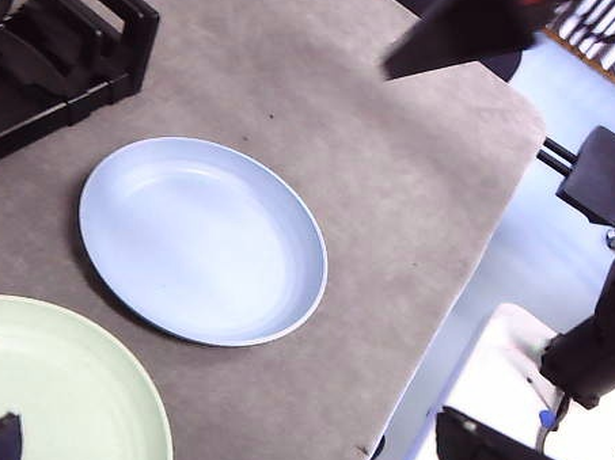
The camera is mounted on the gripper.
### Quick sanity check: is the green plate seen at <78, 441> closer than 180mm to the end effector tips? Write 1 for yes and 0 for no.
0

